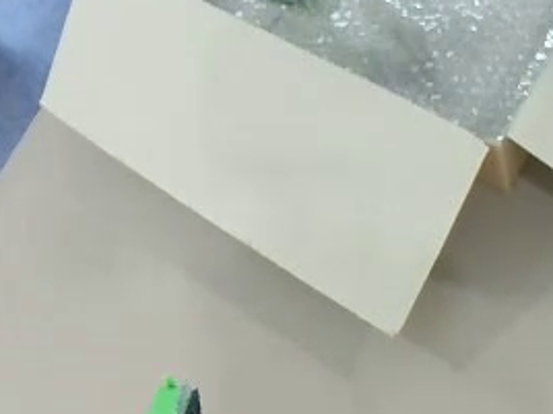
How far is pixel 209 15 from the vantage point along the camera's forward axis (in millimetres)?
486

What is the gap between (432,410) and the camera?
0.467m

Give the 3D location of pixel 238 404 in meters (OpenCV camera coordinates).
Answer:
(-0.029, 0.139, 0.514)

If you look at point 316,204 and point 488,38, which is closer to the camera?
point 316,204

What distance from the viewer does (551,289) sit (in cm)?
45.9

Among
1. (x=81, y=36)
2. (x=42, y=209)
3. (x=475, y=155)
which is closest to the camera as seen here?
(x=475, y=155)

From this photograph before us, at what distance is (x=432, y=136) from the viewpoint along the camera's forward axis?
411 millimetres

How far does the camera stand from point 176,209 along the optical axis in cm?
57.0

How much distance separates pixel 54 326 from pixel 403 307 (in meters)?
0.298

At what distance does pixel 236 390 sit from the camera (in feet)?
1.696

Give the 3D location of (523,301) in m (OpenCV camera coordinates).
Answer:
(0.159, 0.062, 0.464)

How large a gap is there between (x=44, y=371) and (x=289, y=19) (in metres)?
0.341

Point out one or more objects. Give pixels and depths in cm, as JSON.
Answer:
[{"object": "box", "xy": [279, 153], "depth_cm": 46.5}]

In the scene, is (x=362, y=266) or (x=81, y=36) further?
(x=81, y=36)

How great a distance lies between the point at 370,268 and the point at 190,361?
16.9 centimetres

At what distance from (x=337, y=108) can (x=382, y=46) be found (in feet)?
0.390

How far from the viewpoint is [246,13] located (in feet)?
1.930

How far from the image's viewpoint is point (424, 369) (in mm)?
476
